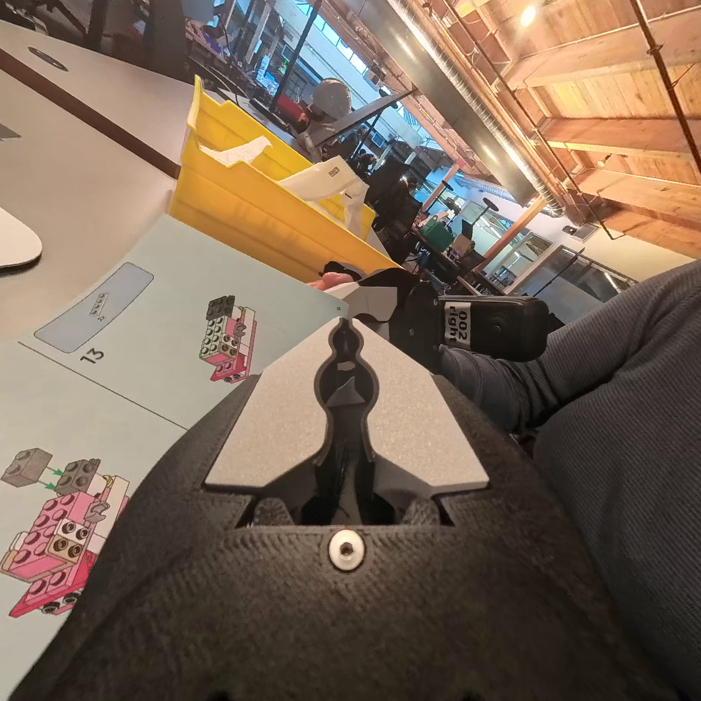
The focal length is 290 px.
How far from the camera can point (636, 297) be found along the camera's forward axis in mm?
328

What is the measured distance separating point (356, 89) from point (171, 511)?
6548 mm

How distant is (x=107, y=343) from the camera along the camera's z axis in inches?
6.18

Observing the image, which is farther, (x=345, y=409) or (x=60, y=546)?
(x=345, y=409)

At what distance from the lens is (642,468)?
0.258m

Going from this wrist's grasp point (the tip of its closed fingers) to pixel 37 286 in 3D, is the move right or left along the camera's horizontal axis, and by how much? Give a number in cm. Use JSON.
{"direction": "left", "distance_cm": 16.7}

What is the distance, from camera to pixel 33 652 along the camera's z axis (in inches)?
3.11

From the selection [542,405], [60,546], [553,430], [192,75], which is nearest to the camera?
[60,546]

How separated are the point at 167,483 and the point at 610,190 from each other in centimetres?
716.9

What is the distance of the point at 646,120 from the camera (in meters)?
3.789

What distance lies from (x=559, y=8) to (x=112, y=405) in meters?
5.724

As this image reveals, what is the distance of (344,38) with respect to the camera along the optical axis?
4.655 metres

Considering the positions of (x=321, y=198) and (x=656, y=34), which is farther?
(x=656, y=34)

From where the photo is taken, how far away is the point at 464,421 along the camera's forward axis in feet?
0.261

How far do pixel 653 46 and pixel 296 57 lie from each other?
2.978 metres

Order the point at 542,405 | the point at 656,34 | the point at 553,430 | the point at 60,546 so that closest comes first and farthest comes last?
the point at 60,546
the point at 553,430
the point at 542,405
the point at 656,34

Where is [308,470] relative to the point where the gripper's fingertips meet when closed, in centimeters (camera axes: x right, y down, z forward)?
(-1.0, 4.3, -8.4)

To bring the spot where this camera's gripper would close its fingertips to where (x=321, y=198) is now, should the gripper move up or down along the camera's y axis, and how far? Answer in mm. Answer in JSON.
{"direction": "up", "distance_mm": 164}

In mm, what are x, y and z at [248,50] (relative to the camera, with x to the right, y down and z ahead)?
(-1427, -4183, 4097)

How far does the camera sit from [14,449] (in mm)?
105

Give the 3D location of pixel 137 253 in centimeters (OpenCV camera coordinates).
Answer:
(-13.3, -6.0, 18.4)

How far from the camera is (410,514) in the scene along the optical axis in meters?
0.060

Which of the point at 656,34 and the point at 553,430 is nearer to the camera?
the point at 553,430

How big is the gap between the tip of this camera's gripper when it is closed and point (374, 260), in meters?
0.169

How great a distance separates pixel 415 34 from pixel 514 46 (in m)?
1.480

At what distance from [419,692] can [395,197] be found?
4950mm

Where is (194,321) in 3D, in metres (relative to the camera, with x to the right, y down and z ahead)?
(-0.089, -0.017, 0.167)
